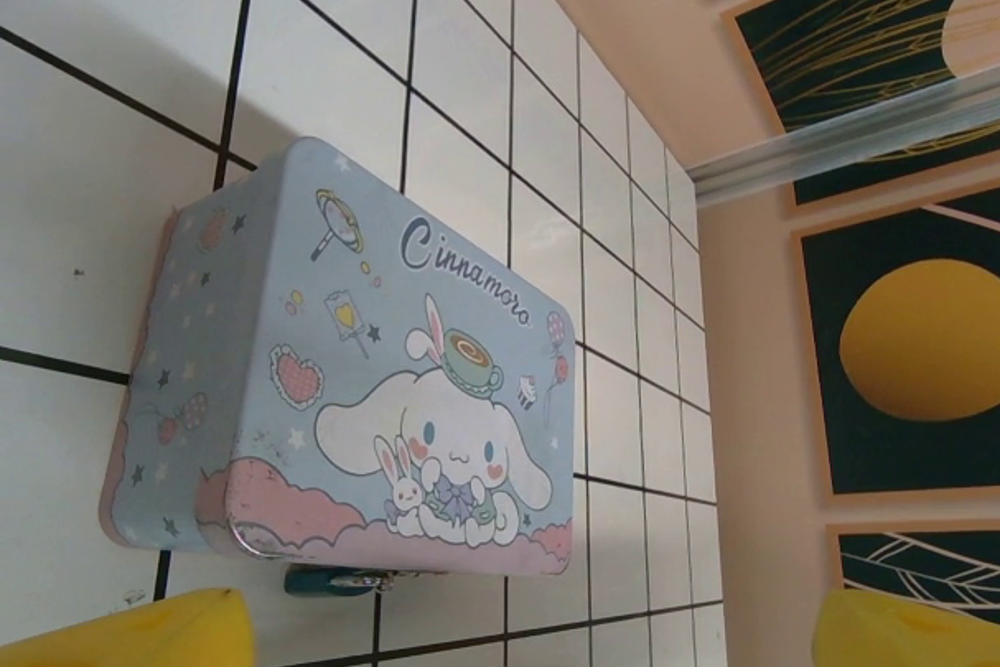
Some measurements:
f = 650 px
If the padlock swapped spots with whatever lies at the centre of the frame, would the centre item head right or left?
Left

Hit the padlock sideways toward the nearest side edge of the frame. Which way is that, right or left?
Left

